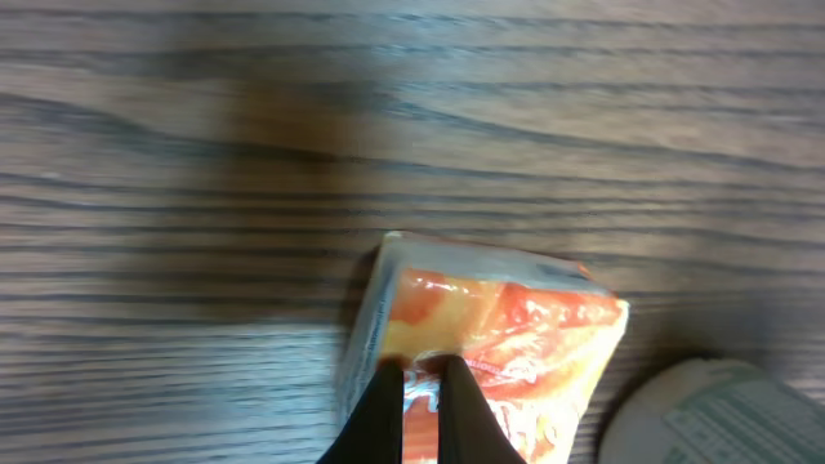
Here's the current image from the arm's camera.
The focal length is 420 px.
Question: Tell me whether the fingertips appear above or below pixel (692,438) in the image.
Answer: Above

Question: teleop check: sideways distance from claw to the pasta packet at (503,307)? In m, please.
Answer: Right 0.021 metres

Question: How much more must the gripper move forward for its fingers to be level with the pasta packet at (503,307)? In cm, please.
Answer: ~0.7 centimetres

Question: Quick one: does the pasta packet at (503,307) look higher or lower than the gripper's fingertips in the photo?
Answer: Higher

